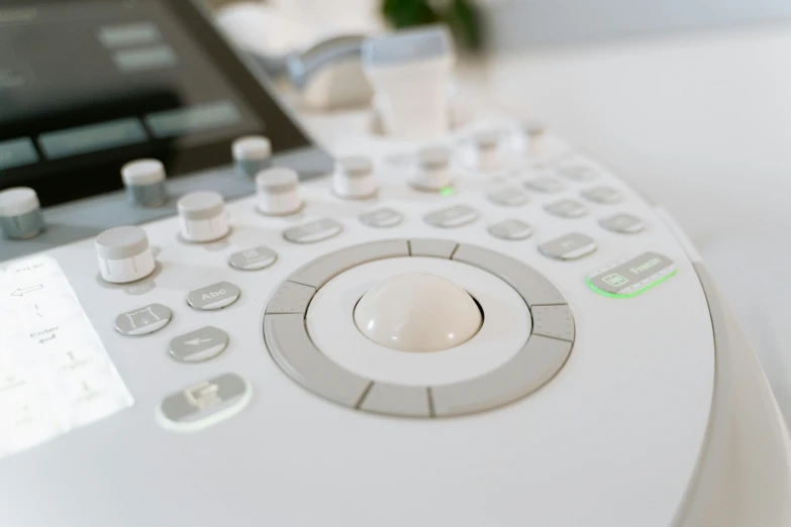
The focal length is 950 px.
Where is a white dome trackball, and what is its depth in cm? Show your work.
Pixel: (417, 313)
Edge pixels: (355, 311), (482, 316)
Span in the image = √((482 - 355)² + (316 - 311)²) = 127 px
Physical span ≈ 4.3 cm
Distance = focal length · physical span / span in the image = 950 · 4.3 / 127 = 32.2 cm
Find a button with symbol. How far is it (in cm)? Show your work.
Pixel: (204, 403)
Edge pixels: (159, 420), (250, 387)
Span in the image = √((250 - 159)² + (420 - 387)²) = 97 px
Physical span ≈ 3.0 cm
Distance = focal length · physical span / span in the image = 950 · 3.0 / 97 = 29.4 cm
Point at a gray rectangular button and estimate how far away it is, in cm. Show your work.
Pixel: (504, 380)
Edge pixels: (434, 412), (571, 345)
Span in the image = √((571 - 434)² + (412 - 345)²) = 153 px
Physical span ≈ 4.9 cm
Distance = focal length · physical span / span in the image = 950 · 4.9 / 153 = 30.4 cm
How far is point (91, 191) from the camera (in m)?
0.428
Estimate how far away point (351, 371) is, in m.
0.310
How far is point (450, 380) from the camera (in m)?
0.305
